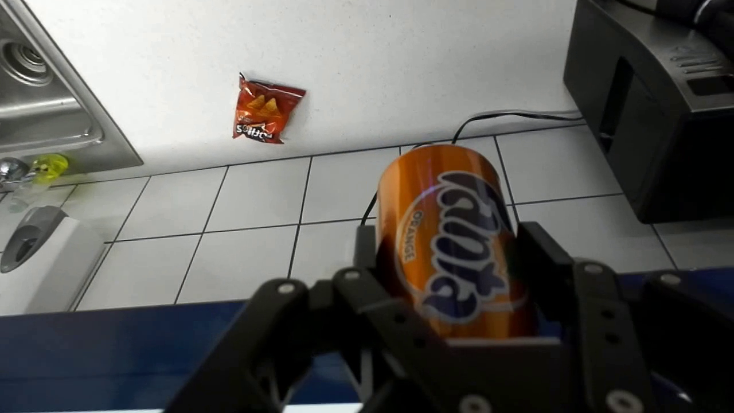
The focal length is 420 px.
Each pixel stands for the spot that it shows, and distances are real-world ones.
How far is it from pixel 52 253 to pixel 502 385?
853 millimetres

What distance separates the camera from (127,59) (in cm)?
79.9

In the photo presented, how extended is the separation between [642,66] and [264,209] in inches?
26.21

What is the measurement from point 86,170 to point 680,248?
123.2 cm

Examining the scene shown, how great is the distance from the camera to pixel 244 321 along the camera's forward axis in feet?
0.339

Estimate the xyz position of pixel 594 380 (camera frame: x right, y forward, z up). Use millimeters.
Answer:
(40, 76, -31)

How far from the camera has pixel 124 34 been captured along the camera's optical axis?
76.0cm

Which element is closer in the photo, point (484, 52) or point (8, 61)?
point (484, 52)

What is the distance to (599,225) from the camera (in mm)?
694

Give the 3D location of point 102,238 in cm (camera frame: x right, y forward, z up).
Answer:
(-54.9, 86.5, -6.5)

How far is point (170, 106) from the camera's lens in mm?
872

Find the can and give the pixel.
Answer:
(441, 189)

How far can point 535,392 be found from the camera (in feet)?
0.275

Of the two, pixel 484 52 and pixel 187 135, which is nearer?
pixel 484 52

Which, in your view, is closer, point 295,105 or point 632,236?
point 632,236

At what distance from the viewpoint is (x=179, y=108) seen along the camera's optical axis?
0.876 meters

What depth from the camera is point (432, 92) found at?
81.5 cm

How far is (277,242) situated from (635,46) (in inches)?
24.66
